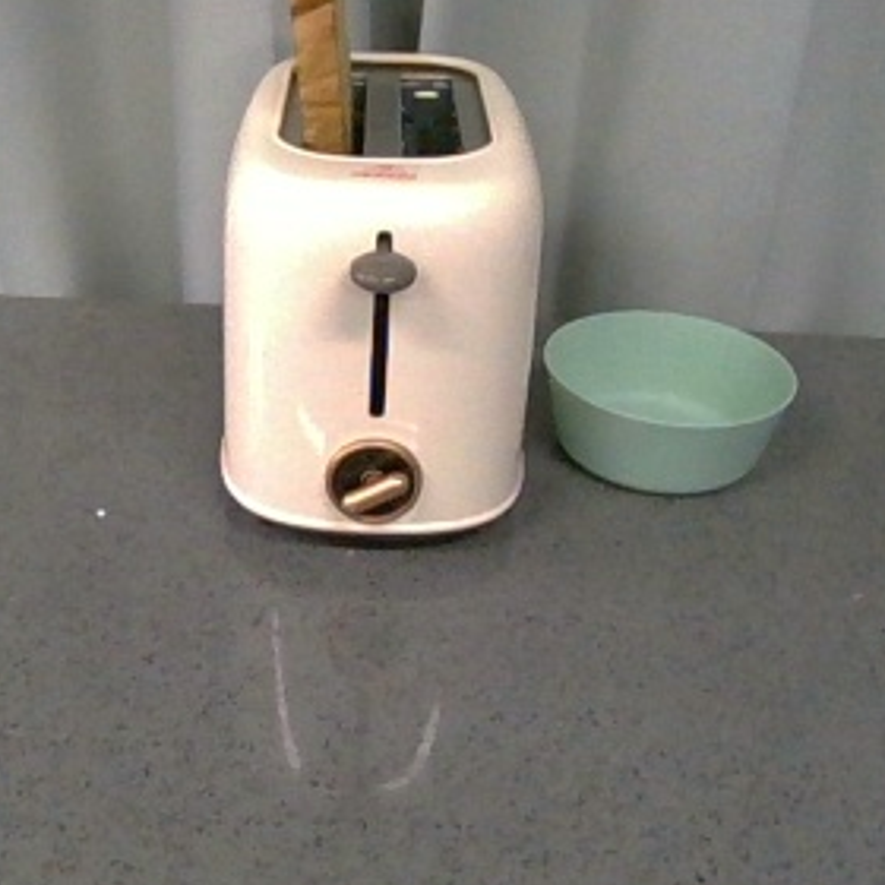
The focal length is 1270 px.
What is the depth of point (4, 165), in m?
0.722
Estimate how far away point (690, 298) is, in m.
0.746
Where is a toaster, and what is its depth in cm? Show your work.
Location: (380, 267)
Opposite edges: (224, 293), (534, 297)
Size in pixels = √((534 - 224)² + (297 - 293)²) = 310 px
Physical size ≈ 12.2 cm
Distance = focal length × physical size / size in pixels = 1270 × 12.2 / 310 = 50.0 cm
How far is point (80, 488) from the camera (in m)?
0.593
